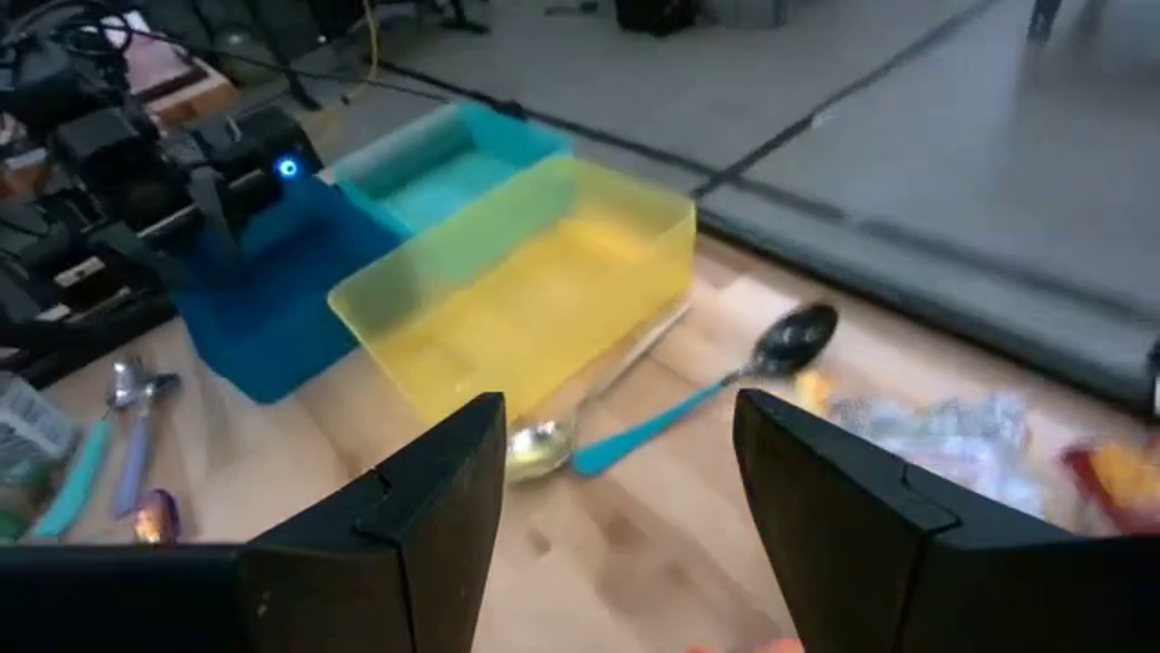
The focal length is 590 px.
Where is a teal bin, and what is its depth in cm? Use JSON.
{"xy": [432, 165], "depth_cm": 75.0}
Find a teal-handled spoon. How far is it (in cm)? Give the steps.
Pixel: (794, 338)
Edge pixels: (584, 476), (836, 314)
Span in pixels = sqrt((836 - 584)^2 + (476 - 314)^2) = 300 px
Real span: about 19.9 cm
Distance = focal length * real span / span in pixels = 590 * 19.9 / 300 = 39.1 cm
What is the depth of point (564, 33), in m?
3.688
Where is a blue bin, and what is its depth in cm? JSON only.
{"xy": [267, 334], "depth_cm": 45.8}
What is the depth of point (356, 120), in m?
3.208
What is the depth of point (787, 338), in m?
0.396
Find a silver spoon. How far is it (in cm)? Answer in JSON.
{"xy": [541, 445], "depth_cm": 37.5}
